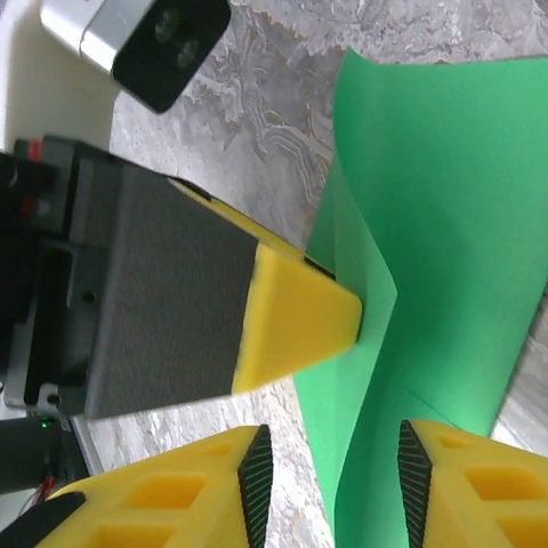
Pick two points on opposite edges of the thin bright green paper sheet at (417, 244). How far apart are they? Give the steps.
Real size ≈ 15.2 cm
Opposite edges: (322, 494), (486, 63)
Size in pixels = √((486 − 322)² + (494 − 63)²) = 461 px
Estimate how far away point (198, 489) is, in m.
0.070
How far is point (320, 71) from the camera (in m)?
0.182
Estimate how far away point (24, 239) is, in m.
0.099
